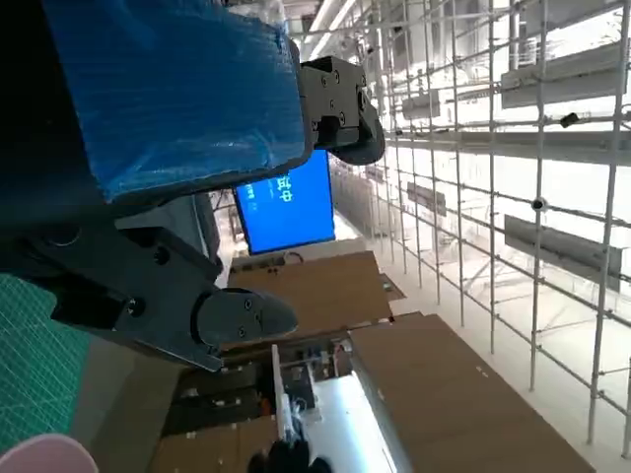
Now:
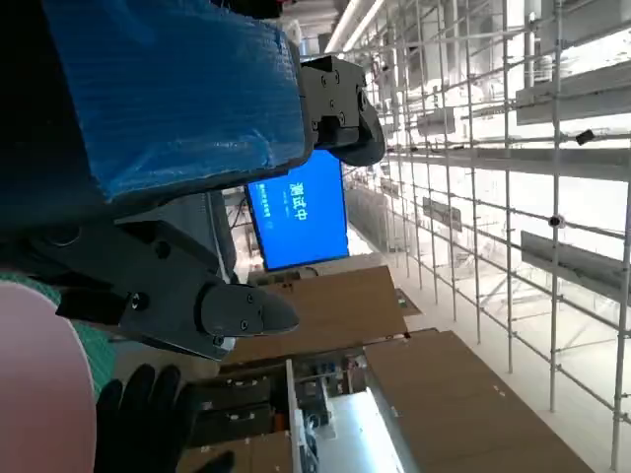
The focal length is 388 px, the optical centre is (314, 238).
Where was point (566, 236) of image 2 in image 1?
[548, 219]
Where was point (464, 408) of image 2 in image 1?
[448, 389]
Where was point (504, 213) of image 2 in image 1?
[488, 197]
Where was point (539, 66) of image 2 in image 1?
[524, 49]
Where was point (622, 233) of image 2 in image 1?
[603, 215]
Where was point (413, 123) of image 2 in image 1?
[398, 107]
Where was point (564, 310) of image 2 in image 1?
[545, 292]
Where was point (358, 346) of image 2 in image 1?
[343, 330]
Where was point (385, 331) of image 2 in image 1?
[370, 316]
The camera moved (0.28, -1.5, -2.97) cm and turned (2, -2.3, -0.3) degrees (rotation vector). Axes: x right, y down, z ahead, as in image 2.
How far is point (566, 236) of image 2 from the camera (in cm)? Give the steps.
Same point in image 1: (548, 219)
Lens distortion: small
With the camera's turn undone = (548, 219) rotated by (-2, 2.3, 0.3) degrees = (570, 234)
Disparity in x = 570 - 566 = 4 px, too small to triangulate
Depth by eye: about 268.7 cm
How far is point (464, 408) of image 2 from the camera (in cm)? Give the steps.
Same point in image 1: (448, 389)
Lens distortion: small
With the camera's turn undone = (448, 389) rotated by (-2, 2.3, 0.3) degrees = (467, 408)
Disparity in x = 467 - 464 = 3 px, too small to triangulate
Depth by eye: about 245.6 cm
